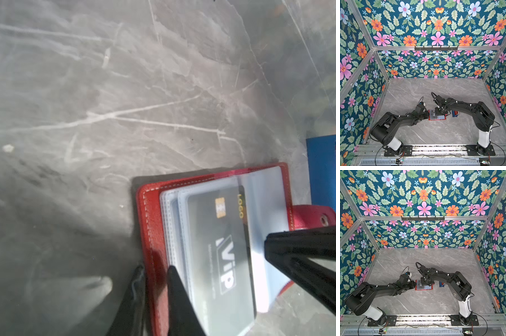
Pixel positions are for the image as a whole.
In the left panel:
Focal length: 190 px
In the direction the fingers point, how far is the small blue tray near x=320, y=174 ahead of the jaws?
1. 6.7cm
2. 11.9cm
2
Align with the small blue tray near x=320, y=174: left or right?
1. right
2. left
1
